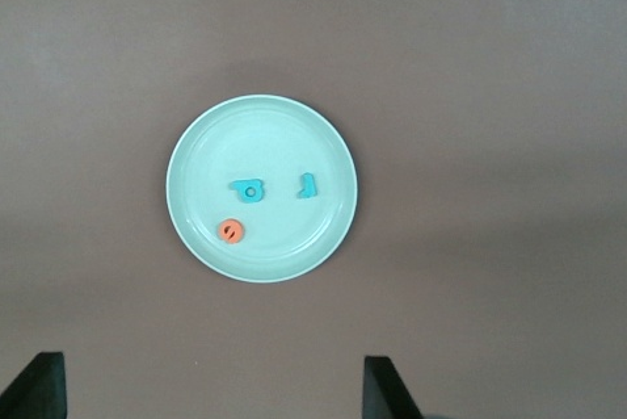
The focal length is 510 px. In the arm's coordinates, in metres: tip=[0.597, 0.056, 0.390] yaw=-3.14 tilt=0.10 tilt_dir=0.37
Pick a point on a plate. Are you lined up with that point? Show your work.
Plate: at (262, 163)
Spot straight below the gripper: (272, 183)
Gap right in the picture ~ -0.009 m
Gap up in the picture ~ 0.021 m
Picture right, in the arm's axes = (cos(yaw), sin(yaw)) = (cos(-3.14), sin(-3.14)) = (-1.000, -0.002)
Picture up, in the arm's axes = (-sin(yaw), cos(yaw)) = (0.002, -1.000)
Move = gap right * picture right + gap up * picture up = -0.009 * (-1.000, -0.002) + 0.021 * (0.002, -1.000) = (0.009, -0.021) m
New position = tip + move = (0.597, 0.056) + (0.009, -0.021) = (0.606, 0.035) m
Distance to move = sqrt(0.009**2 + (-0.021)**2) = 0.023 m
Lined up (within 0.02 m)? 0.023 >= 0.02, so no
